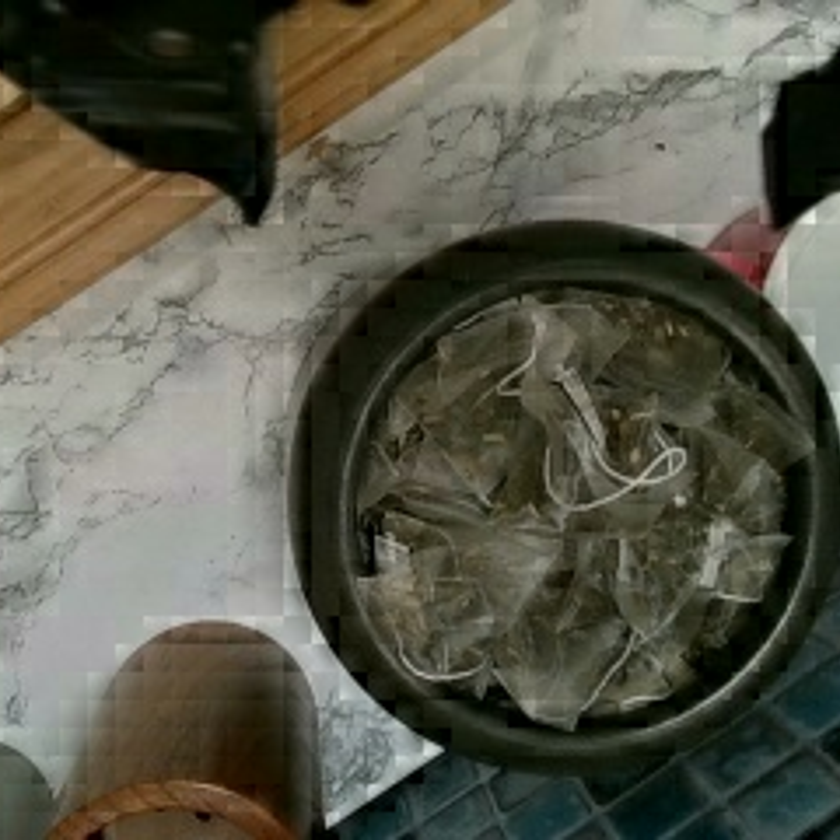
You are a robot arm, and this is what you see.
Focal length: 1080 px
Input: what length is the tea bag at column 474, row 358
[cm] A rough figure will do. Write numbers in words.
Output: three centimetres
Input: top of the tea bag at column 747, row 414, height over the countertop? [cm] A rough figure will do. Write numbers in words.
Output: fifteen centimetres
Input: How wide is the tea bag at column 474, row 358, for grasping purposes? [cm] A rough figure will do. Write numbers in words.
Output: two centimetres
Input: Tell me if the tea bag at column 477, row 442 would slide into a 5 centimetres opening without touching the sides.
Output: yes
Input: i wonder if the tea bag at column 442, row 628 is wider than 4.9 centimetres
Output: no
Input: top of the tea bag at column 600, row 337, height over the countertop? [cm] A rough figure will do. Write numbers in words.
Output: fifteen centimetres
